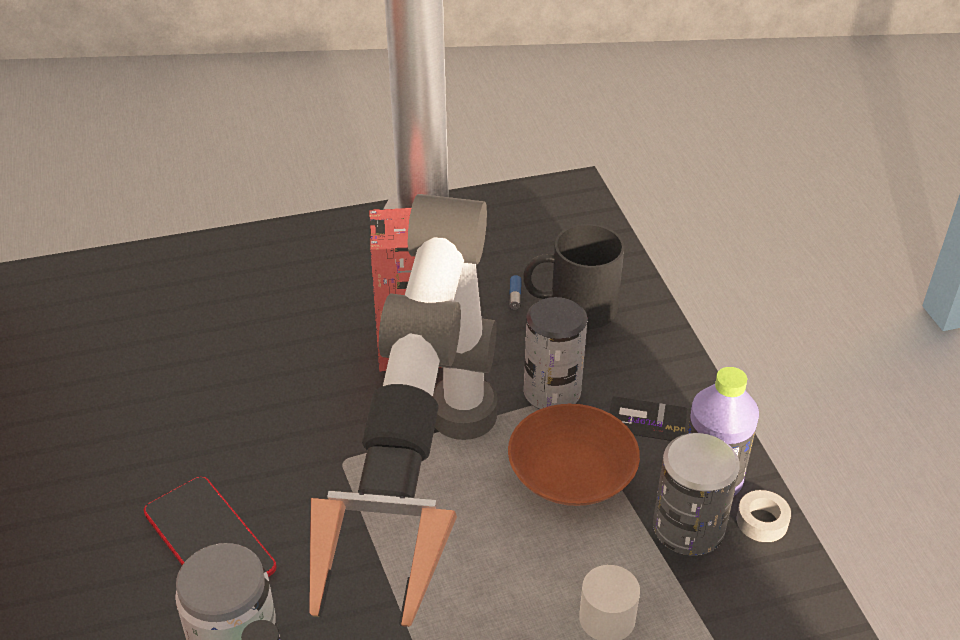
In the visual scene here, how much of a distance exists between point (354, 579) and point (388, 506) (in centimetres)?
25.8

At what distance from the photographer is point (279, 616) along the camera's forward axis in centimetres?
118.0

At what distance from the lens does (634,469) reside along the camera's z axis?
1.276m

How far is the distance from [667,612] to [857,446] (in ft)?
4.499

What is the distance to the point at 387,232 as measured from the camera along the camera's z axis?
52.13 inches

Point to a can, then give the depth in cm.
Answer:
(695, 493), 116.6 cm

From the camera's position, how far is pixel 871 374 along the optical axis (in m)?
2.580

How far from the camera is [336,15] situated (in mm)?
3484

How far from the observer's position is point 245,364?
1435 millimetres

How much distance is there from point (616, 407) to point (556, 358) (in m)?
0.115

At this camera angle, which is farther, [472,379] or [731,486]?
[472,379]

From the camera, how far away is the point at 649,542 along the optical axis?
49.07 inches

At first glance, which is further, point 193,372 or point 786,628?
point 193,372

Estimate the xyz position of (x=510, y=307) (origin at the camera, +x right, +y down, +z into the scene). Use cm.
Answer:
(3.8, -1.5, 150.6)

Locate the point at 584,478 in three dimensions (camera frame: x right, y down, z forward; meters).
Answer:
(0.112, 0.170, 1.303)

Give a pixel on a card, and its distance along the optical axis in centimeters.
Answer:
[650,418], 137.3 centimeters

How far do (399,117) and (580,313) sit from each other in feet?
0.957

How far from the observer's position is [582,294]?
1.446 meters
